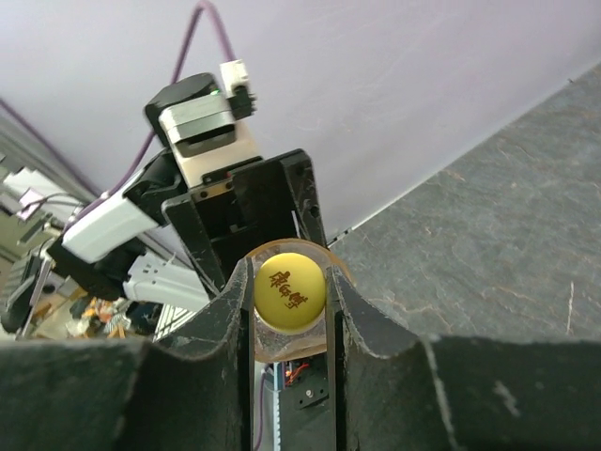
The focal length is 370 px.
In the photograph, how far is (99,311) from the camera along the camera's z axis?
3.836 meters

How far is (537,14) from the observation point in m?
0.648

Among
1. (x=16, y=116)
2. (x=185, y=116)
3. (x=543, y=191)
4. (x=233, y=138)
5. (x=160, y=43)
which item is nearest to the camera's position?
(x=185, y=116)

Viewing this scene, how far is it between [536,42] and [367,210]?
1.482ft

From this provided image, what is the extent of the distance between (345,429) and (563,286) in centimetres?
46.3

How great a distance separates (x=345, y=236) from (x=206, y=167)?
54.6 centimetres

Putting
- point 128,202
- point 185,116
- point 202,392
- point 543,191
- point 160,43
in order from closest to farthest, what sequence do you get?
point 202,392
point 185,116
point 128,202
point 543,191
point 160,43

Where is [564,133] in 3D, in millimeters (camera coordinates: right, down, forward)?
(423, -148, 579)

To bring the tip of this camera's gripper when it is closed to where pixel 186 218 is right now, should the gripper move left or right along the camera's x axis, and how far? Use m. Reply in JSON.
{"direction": "left", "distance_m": 0.077}

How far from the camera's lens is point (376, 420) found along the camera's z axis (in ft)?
0.200

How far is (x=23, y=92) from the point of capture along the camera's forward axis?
66.3 centimetres

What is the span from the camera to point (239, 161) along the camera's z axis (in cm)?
27.8

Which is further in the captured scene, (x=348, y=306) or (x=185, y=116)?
(x=185, y=116)

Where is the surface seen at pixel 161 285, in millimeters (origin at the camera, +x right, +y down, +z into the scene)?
(-201, 86, 539)

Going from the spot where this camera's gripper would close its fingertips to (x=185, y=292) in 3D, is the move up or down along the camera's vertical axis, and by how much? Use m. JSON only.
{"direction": "down", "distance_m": 0.080}

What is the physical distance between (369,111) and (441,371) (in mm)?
740

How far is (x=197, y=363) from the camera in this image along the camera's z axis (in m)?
0.046

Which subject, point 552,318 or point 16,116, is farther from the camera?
point 16,116

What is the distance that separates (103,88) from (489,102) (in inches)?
29.25

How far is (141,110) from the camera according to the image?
27.32 inches

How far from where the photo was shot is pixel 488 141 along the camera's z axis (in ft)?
2.245

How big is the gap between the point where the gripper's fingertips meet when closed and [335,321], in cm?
5.6

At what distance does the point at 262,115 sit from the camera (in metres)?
0.716

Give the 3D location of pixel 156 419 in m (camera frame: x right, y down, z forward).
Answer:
(-0.016, 0.021, 0.041)

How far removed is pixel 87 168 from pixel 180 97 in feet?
1.873

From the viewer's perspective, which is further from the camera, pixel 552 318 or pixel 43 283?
pixel 43 283

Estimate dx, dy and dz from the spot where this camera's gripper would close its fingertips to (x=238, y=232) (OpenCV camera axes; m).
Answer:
(-0.047, -0.013, 0.146)
